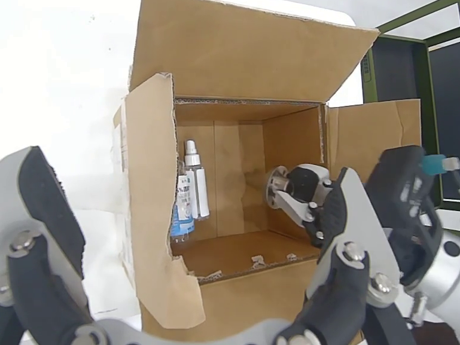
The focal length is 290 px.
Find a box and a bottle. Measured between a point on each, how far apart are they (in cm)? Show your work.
Box: at (237, 81), depth ≈ 35.2 cm
Bottle: at (200, 210), depth ≈ 49.3 cm
Difference across the image ≈ 19.0 cm
Depth difference = 49.3 - 35.2 = 14.1 cm
Total distance = √(difference across the image² + depth difference²) = √(19.0² + 14.1²) = 23.7 cm
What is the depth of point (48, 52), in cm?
44.2
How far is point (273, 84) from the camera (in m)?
0.38
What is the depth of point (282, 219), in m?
0.53
